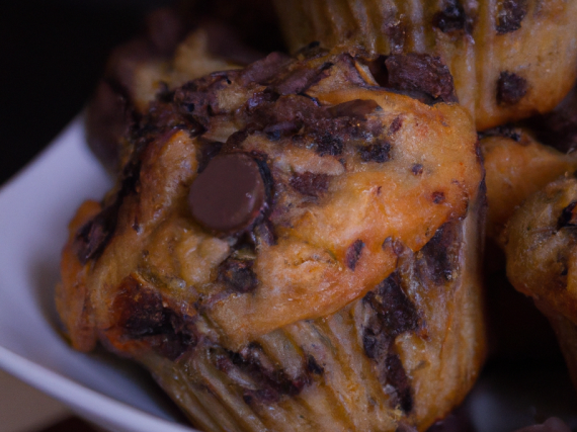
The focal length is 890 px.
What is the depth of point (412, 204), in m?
0.118
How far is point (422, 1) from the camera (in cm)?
13.3
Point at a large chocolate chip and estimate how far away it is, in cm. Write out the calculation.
Position in the image: (228, 192)
Opposite edges: (204, 225), (252, 159)
Apparent size = sqrt((252 - 204)^2 + (225 - 159)^2) = 82 px
Physical size: about 1.1 cm
Depth = focal length * physical size / apparent size = 890 * 1.1 / 82 = 11.9 cm
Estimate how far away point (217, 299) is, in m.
0.117
